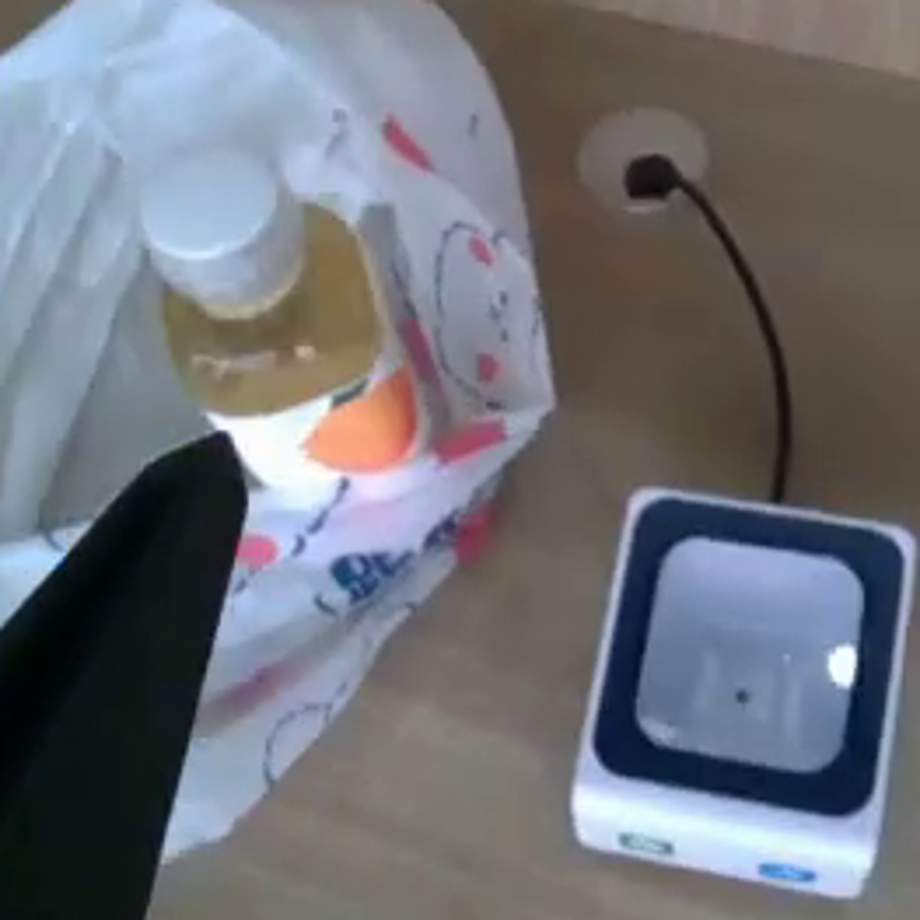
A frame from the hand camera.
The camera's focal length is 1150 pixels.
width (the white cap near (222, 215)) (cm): 4
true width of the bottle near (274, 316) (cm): 6
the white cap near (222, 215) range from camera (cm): 29
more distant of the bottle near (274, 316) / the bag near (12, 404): bag
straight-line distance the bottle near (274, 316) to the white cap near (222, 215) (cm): 3
